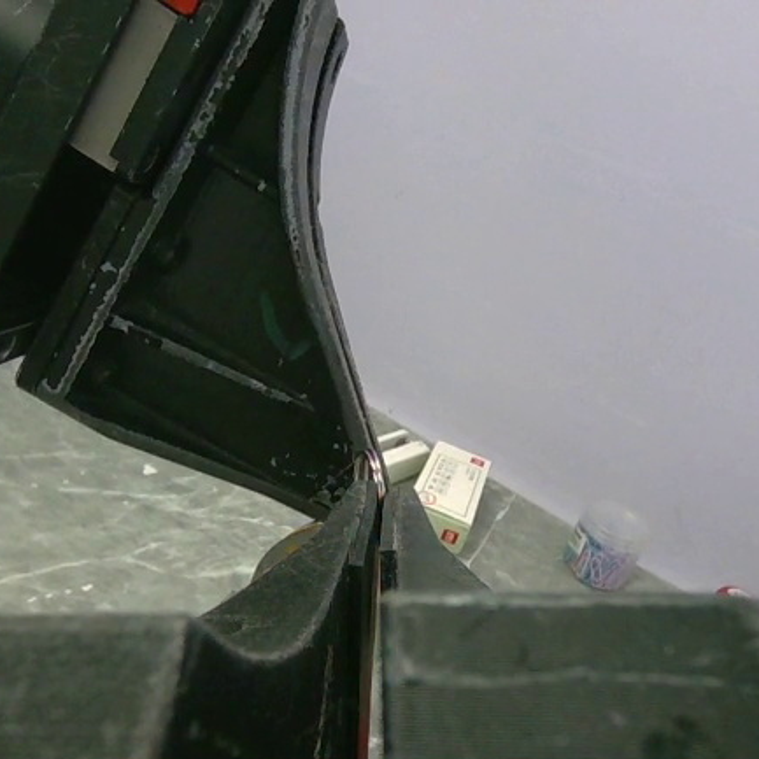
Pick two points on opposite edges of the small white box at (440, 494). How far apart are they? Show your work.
Physical span ≈ 5.4 cm
Edges: (415, 484), (476, 508)
Apparent span = sqrt((476 - 415)^2 + (508 - 484)^2) = 66 px
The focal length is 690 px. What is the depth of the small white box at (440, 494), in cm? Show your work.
Depth = focal length * physical span / apparent span = 690 * 5.4 / 66 = 56.5 cm
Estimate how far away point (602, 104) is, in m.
0.586
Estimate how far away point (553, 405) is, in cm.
68.2
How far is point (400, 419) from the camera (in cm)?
78.0
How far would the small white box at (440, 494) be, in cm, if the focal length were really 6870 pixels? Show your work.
Depth = focal length * physical span / apparent span = 6870 * 5.4 / 66 = 562.1 cm
